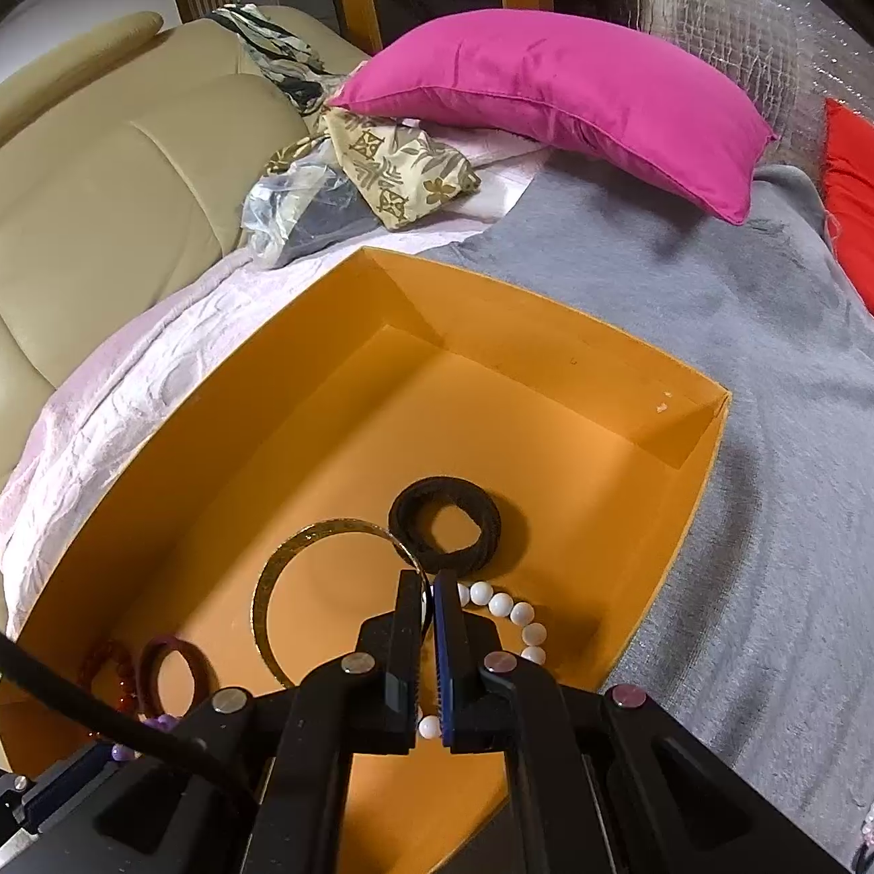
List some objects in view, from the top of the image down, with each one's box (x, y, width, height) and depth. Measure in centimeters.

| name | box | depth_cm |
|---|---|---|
| clear plastic bag | [242, 138, 139, 131] | 32.6 |
| black hair tie | [389, 476, 113, 102] | 17.0 |
| white bead bracelet | [418, 581, 129, 159] | 15.5 |
| maroon hair tie | [137, 635, 73, 83] | 16.6 |

